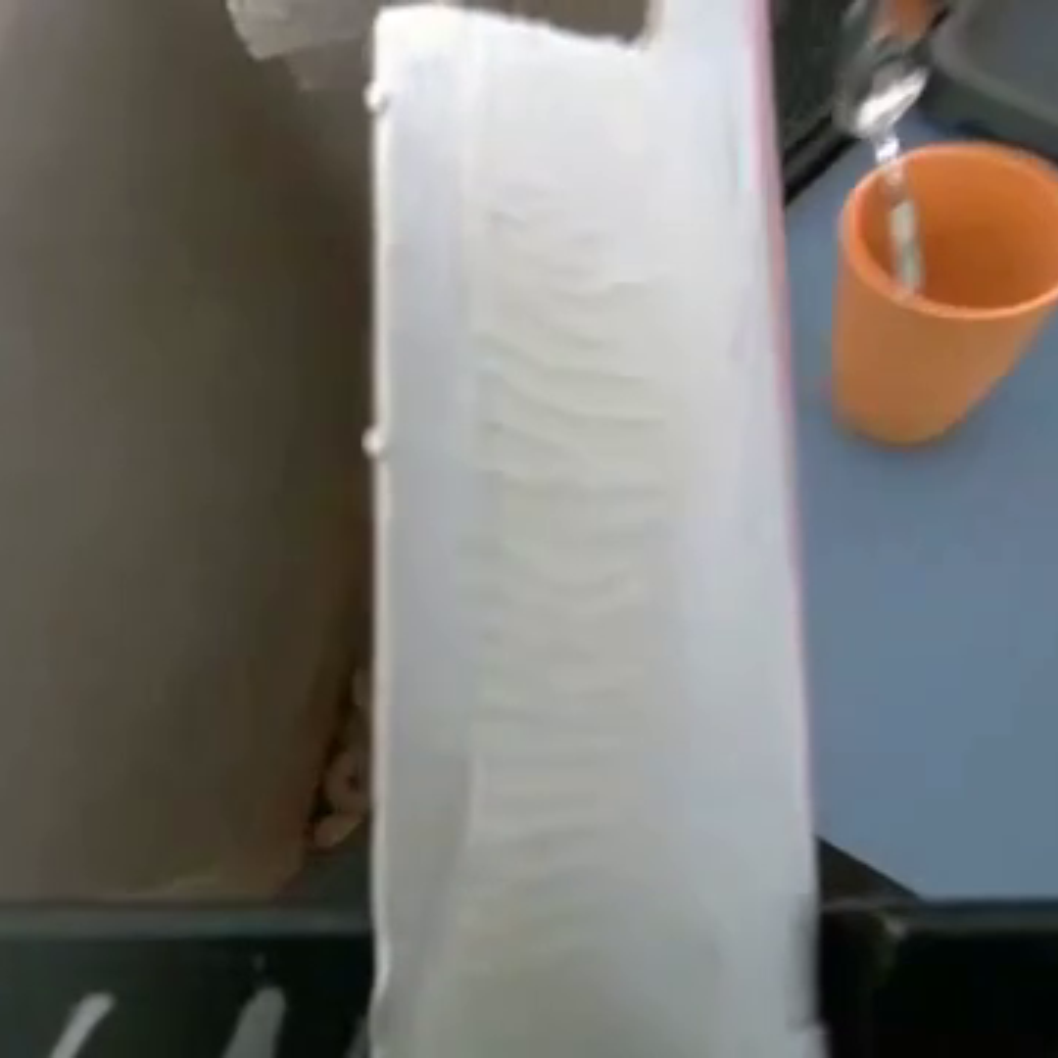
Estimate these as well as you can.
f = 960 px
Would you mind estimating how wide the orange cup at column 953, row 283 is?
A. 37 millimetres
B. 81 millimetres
B. 81 millimetres
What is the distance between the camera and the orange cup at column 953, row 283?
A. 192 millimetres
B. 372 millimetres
B. 372 millimetres
